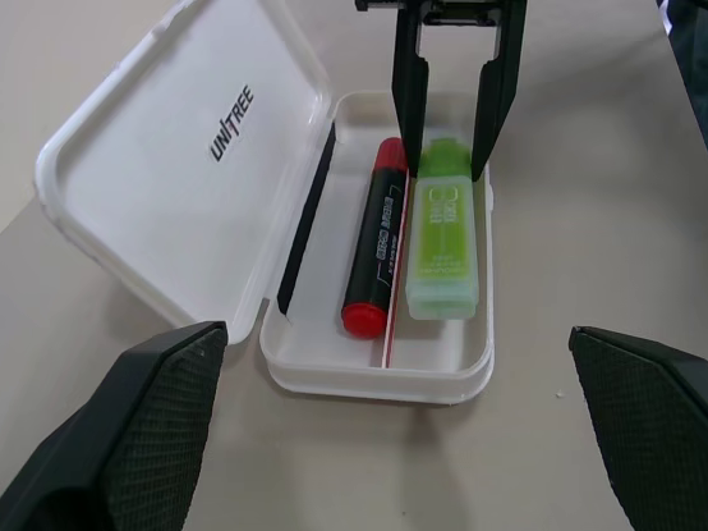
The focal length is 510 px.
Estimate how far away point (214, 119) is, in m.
0.210
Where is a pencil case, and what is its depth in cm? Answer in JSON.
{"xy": [188, 155], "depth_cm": 19.6}
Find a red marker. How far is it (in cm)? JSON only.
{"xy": [377, 237], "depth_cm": 22.6}
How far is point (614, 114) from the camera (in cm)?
28.3
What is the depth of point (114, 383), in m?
0.069
